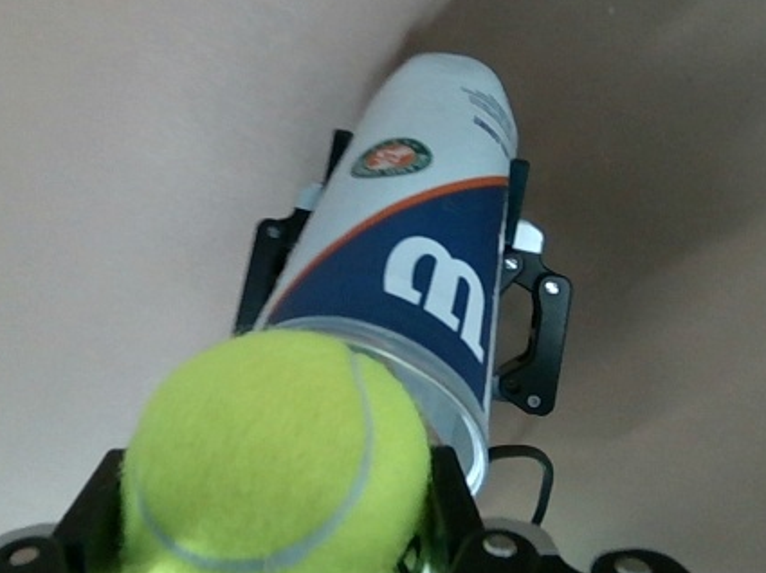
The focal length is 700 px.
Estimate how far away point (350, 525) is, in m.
0.120
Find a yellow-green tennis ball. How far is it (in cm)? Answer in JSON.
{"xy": [276, 469], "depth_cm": 12.3}
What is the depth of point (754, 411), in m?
0.424
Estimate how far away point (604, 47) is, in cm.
31.4
